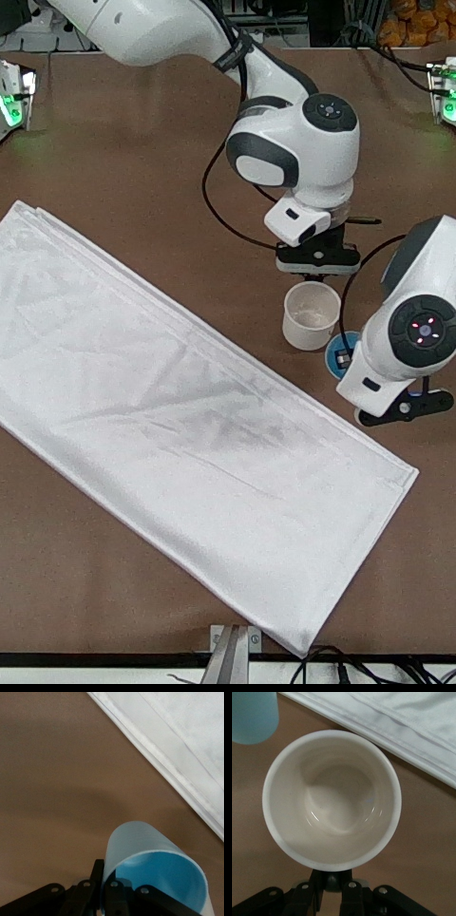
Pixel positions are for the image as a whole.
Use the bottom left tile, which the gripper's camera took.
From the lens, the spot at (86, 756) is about 10 in away.
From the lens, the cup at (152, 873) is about 8 in away.
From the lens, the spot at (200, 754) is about 9 in away.
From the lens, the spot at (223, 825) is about 10 in away.
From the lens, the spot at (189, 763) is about 9 in away.
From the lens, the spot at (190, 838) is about 11 in away.
